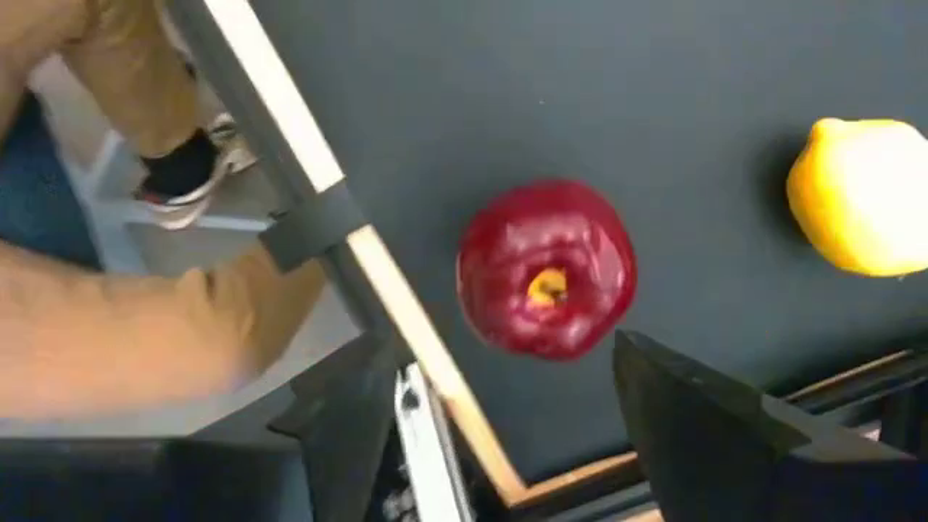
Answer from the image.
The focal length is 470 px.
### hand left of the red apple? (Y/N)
Y

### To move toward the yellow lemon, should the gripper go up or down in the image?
up

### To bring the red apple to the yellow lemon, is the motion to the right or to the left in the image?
right

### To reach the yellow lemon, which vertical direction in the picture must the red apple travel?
up

